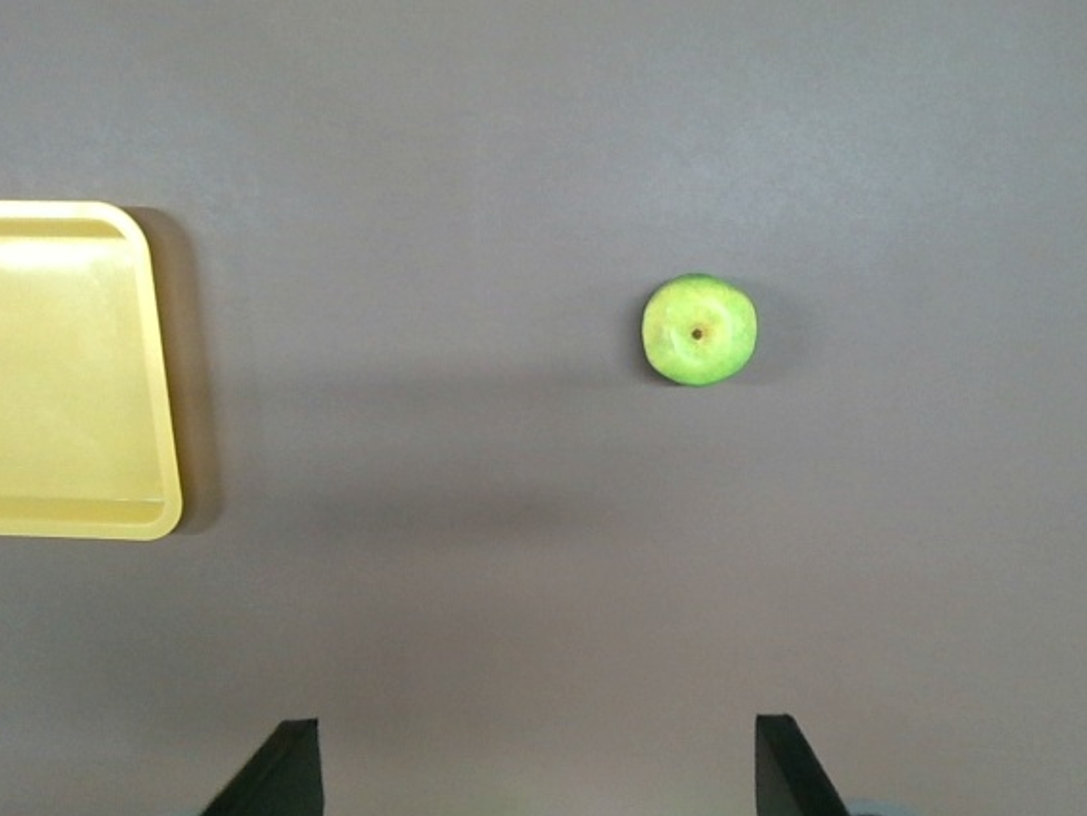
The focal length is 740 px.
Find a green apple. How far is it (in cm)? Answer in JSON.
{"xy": [700, 323], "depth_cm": 49.5}
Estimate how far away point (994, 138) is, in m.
0.504
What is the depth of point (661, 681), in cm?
63.5
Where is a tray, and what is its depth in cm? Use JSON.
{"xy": [71, 406], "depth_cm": 60.3}
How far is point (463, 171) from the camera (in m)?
0.538
